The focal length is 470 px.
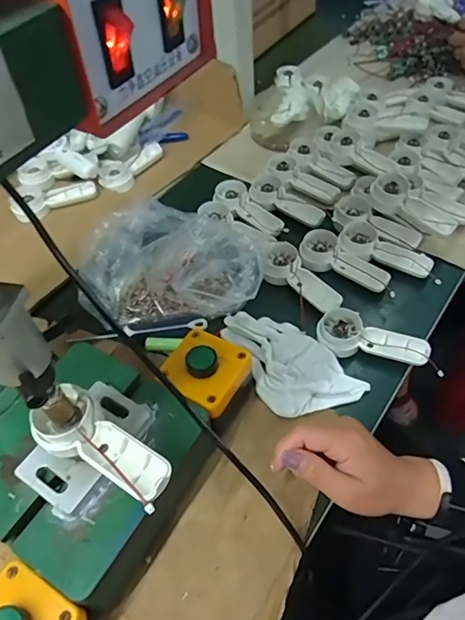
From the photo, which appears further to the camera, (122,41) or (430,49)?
(430,49)

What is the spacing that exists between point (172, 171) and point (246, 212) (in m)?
0.183

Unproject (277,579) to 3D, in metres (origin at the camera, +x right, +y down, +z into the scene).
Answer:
(0.036, 0.214, 0.373)

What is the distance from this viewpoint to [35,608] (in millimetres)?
318

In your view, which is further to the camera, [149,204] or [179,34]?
[149,204]

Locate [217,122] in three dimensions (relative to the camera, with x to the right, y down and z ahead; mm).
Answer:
(-26, -309, 773)

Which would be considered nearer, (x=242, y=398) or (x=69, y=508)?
(x=69, y=508)

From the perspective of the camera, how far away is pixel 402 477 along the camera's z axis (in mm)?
373

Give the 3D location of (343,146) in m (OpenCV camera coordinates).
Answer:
(0.153, -0.224, 0.644)

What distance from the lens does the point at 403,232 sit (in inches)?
22.55

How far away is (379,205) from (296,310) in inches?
7.02

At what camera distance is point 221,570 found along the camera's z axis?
1.236 ft

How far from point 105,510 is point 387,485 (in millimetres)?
216

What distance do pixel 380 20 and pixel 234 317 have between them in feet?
2.745

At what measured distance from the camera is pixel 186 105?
2.545 feet

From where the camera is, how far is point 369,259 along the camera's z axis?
55.8 cm

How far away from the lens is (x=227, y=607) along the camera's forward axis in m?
0.362

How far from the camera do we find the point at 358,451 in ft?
1.207

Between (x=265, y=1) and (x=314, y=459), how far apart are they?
887mm

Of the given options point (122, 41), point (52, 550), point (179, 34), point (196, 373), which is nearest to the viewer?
point (122, 41)

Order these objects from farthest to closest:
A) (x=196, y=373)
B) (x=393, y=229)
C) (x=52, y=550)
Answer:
(x=393, y=229)
(x=196, y=373)
(x=52, y=550)

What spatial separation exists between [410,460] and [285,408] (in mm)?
117

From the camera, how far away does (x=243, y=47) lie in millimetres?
678
